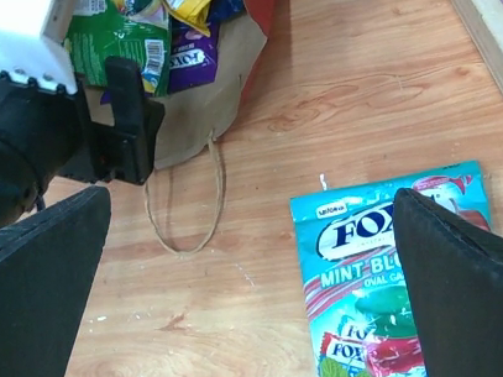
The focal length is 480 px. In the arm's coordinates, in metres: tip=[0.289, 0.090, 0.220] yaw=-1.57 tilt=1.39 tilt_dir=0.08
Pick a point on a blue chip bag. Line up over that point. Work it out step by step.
Blue chip bag: pixel (365, 339)
Going straight down, the gripper lands at: (379, 301)
Offset right in the image ≈ -0.012 m
Offset up in the image ≈ -0.021 m
Image right, in the arm's axes = (cos(yaw), sin(yaw)) = (cos(-1.57), sin(-1.57)) = (0.001, -1.000)
Image up, in the arm's axes = (-sin(yaw), cos(yaw)) = (1.000, 0.001)
Move = offset right × image right + offset up × image up = -0.012 × (0.001, -1.000) + (-0.021) × (1.000, 0.001) = (-0.021, 0.012) m
New position = tip + move = (0.289, 0.090) + (-0.021, 0.012) = (0.268, 0.102) m
Distance to move = √((-0.021)² + 0.012²) = 0.024 m
Lined up before moving (within 0.02 m)? 0.024 ≥ 0.02, so no
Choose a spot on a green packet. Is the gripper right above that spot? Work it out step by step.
Green packet: pixel (120, 17)
Going straight down, the gripper lands at: (379, 301)
Offset right in the image ≈ -0.206 m
Offset up in the image ≈ 0.266 m
Image right, in the arm's axes = (cos(yaw), sin(yaw)) = (cos(-1.57), sin(-1.57)) = (0.001, -1.000)
Image up, in the arm's axes = (-sin(yaw), cos(yaw)) = (1.000, 0.001)
Move = offset right × image right + offset up × image up = -0.206 × (0.001, -1.000) + 0.266 × (1.000, 0.001) = (0.266, 0.206) m
New position = tip + move = (0.289, 0.090) + (0.266, 0.206) = (0.555, 0.296) m
Distance to move = √(0.266² + 0.206²) = 0.336 m
Lined up (within 0.02 m)? 0.336 ≥ 0.02, so no
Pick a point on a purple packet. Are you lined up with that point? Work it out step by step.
Purple packet: pixel (194, 51)
Going straight down, the gripper lands at: (379, 301)
Offset right in the image ≈ -0.154 m
Offset up in the image ≈ 0.246 m
Image right, in the arm's axes = (cos(yaw), sin(yaw)) = (cos(-1.57), sin(-1.57)) = (0.001, -1.000)
Image up, in the arm's axes = (-sin(yaw), cos(yaw)) = (1.000, 0.001)
Move = offset right × image right + offset up × image up = -0.154 × (0.001, -1.000) + 0.246 × (1.000, 0.001) = (0.246, 0.154) m
New position = tip + move = (0.289, 0.090) + (0.246, 0.154) = (0.535, 0.244) m
Distance to move = √(0.246² + 0.154²) = 0.290 m
Lined up (within 0.02 m)? 0.290 ≥ 0.02, so no
